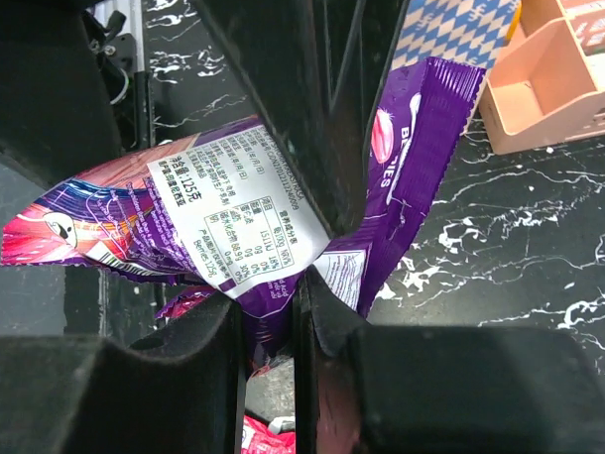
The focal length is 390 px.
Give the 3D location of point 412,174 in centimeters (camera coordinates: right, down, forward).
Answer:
(3.7, -1.8, 13.4)

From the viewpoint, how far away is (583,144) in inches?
15.99

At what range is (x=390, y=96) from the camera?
0.14 m

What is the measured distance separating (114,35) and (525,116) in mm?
550

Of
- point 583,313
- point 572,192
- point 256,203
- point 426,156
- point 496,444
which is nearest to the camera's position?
point 496,444

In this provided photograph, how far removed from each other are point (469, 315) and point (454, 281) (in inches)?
1.40

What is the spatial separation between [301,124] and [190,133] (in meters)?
0.47

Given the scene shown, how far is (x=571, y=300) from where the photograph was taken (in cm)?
36.5

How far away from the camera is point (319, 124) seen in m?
0.07

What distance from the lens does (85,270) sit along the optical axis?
470 millimetres

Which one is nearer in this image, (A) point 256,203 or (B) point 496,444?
(B) point 496,444

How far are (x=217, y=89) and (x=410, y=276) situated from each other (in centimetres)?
34.2

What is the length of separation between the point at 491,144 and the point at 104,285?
46.9cm

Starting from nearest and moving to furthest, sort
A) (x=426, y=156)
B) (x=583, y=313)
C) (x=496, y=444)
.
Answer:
(x=496, y=444)
(x=426, y=156)
(x=583, y=313)

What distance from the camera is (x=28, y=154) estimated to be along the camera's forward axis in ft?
0.38

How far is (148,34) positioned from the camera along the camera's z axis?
1.874ft

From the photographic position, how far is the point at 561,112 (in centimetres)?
35.2

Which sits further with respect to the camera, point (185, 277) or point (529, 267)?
point (529, 267)

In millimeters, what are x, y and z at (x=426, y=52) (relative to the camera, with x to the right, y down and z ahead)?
(90, -126, 280)

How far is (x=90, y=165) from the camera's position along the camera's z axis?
0.442 ft

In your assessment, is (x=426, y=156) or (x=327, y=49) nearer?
(x=327, y=49)

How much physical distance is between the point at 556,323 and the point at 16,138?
0.42 metres

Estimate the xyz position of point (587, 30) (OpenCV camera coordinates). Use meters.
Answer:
(0.274, -0.189, 0.375)
